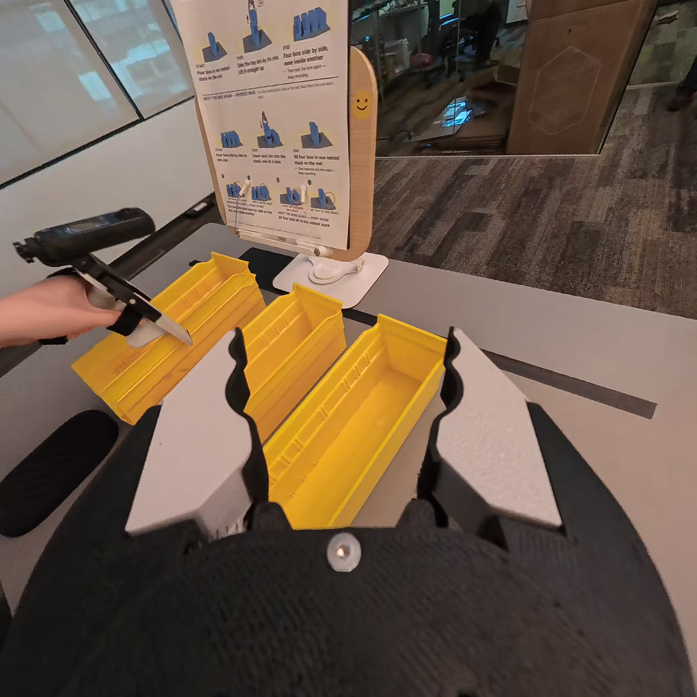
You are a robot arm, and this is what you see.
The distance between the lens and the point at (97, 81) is 2.20 m.
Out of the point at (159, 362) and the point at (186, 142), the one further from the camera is the point at (186, 142).
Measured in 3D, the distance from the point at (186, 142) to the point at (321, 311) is 3.27 m.
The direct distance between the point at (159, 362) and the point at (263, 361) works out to 0.14 m.
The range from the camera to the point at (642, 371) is 0.37 m.
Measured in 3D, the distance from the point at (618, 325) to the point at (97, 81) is 3.49 m.
